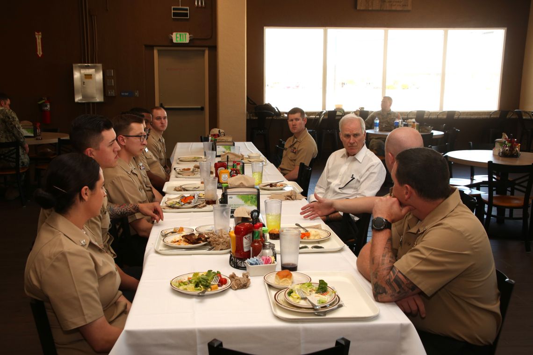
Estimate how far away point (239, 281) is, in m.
1.691
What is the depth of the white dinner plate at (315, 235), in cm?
226.0
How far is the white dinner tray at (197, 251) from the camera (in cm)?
205.7
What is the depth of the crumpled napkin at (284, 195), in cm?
314.5
